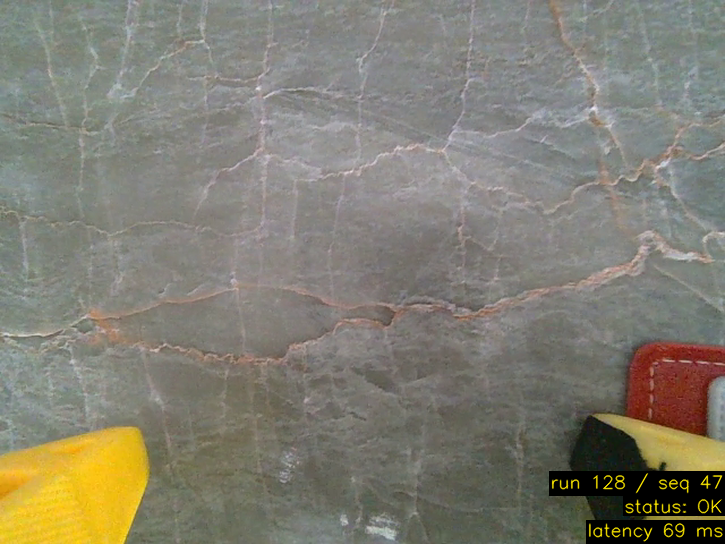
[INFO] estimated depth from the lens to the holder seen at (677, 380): 90 millimeters.
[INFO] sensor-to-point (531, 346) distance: 94 millimeters.
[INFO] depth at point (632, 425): 83 millimeters.
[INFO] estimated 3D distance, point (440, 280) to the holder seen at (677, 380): 52 millimeters.
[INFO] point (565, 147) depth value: 93 millimeters.
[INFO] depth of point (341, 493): 100 millimeters.
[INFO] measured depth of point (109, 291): 107 millimeters.
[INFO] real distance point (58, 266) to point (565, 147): 121 millimeters.
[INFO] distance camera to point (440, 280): 97 millimeters.
